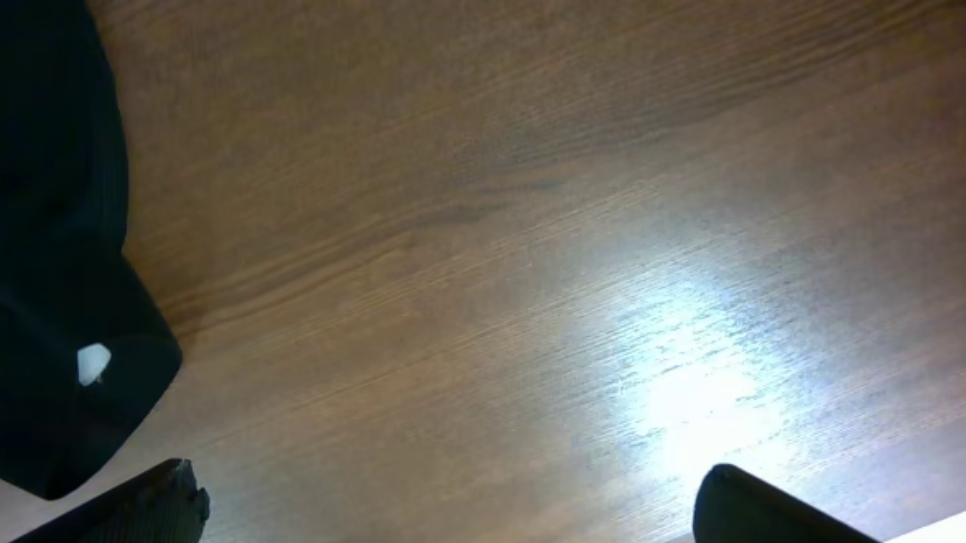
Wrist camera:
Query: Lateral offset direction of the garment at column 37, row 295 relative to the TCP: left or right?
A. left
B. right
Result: A.
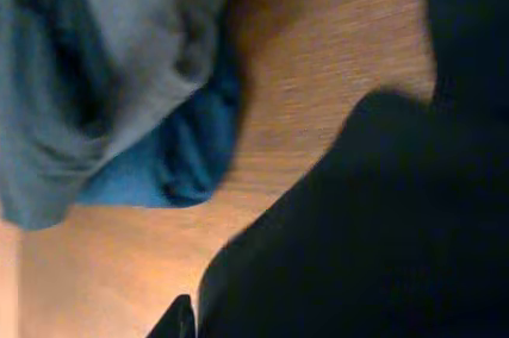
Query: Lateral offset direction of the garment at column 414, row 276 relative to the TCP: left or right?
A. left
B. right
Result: B.
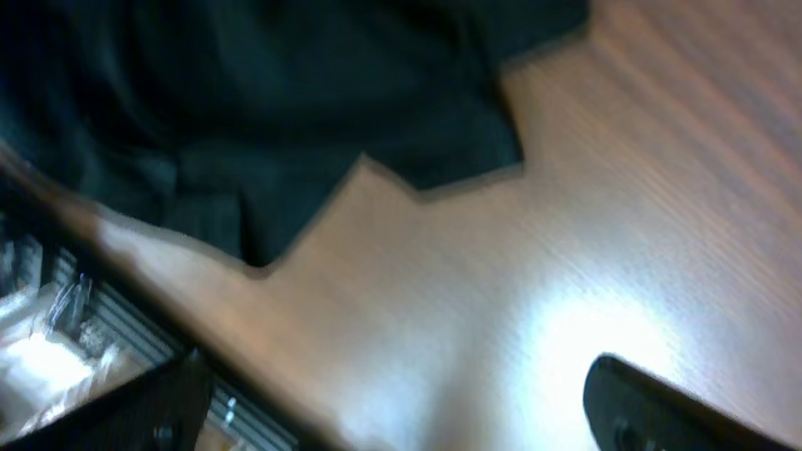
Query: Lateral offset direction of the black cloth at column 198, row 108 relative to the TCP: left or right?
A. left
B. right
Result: A.
